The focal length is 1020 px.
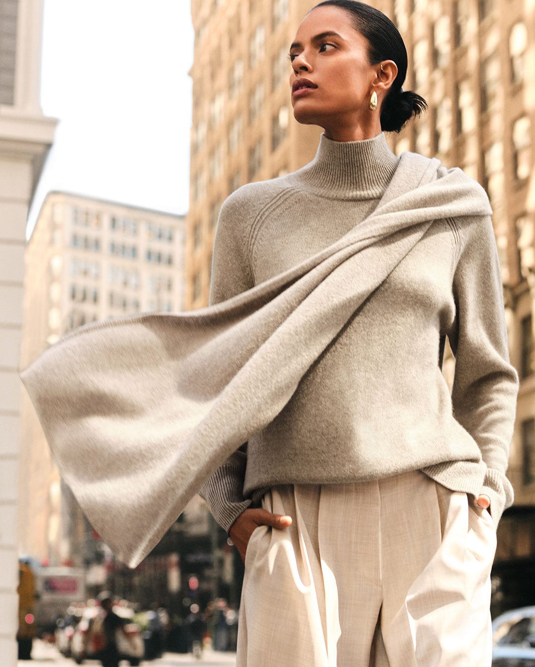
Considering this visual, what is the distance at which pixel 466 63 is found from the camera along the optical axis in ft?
85.4

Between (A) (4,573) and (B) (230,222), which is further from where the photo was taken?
(A) (4,573)

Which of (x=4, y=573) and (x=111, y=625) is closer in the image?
(x=4, y=573)

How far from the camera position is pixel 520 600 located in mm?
24297

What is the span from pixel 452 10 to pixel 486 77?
3085mm

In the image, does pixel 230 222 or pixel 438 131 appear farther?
pixel 438 131

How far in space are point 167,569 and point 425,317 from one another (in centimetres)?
4548

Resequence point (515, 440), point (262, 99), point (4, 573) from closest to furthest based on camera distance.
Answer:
point (4, 573), point (515, 440), point (262, 99)

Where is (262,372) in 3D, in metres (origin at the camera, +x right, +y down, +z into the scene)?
(-0.01, 0.06, 1.51)

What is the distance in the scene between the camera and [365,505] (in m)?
1.59

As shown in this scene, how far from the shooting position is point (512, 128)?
23672 millimetres

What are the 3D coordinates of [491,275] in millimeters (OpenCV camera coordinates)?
(407, -105, 1847)

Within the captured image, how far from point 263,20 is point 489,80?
18431 millimetres

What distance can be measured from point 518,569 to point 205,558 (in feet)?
66.6

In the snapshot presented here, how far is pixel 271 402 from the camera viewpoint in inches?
59.6

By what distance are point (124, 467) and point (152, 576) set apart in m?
49.5

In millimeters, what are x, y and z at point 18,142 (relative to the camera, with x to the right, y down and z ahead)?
(-2026, -1555, 8281)

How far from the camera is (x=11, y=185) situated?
844cm

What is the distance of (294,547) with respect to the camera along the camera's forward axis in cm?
158

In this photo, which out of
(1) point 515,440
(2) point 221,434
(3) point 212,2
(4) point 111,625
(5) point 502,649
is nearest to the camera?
(2) point 221,434

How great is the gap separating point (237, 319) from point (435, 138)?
84.6 feet

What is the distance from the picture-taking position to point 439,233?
1.75m

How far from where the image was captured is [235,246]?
6.14 feet
